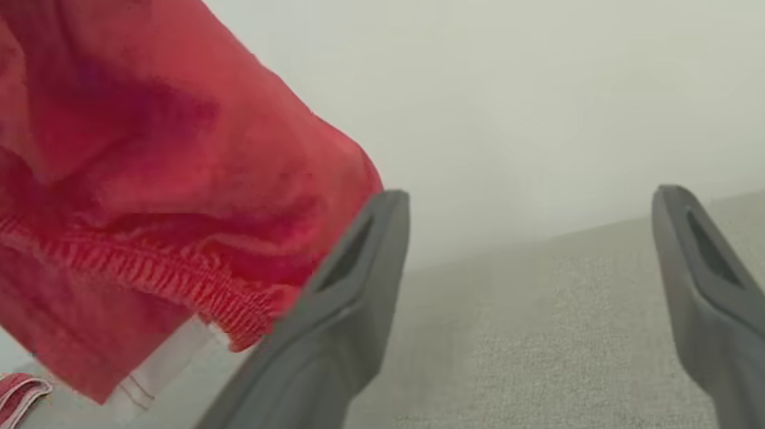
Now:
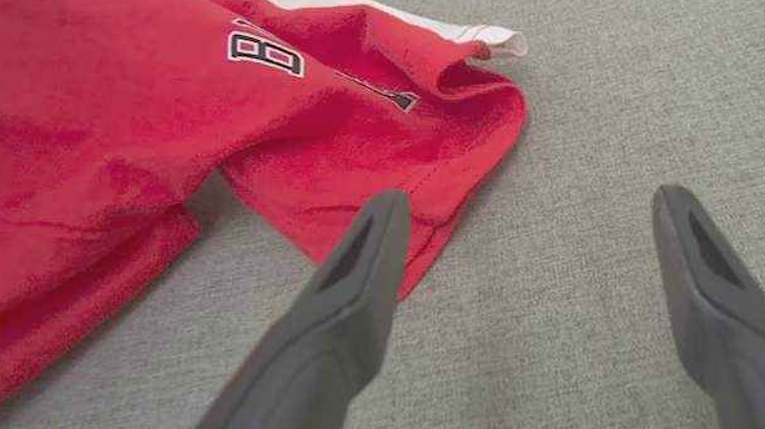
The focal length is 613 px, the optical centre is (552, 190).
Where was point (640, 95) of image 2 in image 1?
out of view
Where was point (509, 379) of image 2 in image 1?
out of view
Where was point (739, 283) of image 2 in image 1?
on the gripper
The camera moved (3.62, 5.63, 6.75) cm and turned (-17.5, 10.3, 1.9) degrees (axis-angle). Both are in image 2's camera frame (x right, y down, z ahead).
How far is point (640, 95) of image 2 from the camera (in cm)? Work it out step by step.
Match in image 1: out of view, so can't triangulate
Depth by eye: about 21.7 cm
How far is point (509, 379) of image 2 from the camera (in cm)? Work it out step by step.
Match in image 1: out of view, so can't triangulate
Depth by eye: about 15.6 cm
